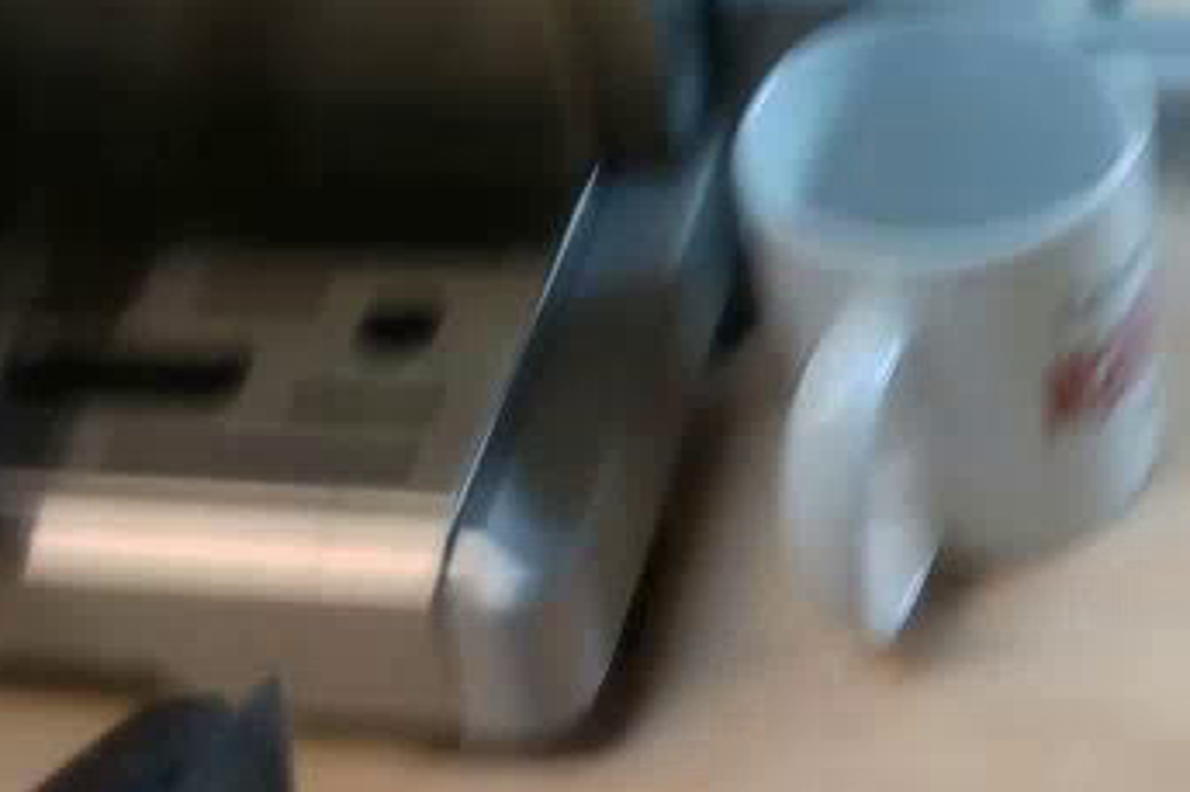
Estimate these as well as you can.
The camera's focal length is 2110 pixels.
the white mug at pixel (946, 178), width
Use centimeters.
7.8 cm

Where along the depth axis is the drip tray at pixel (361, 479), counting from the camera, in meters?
0.410 m

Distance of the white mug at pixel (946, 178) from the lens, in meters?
0.453 m

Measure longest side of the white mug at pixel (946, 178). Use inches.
4.4 in

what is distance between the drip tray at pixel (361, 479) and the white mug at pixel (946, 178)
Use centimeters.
13.7 cm

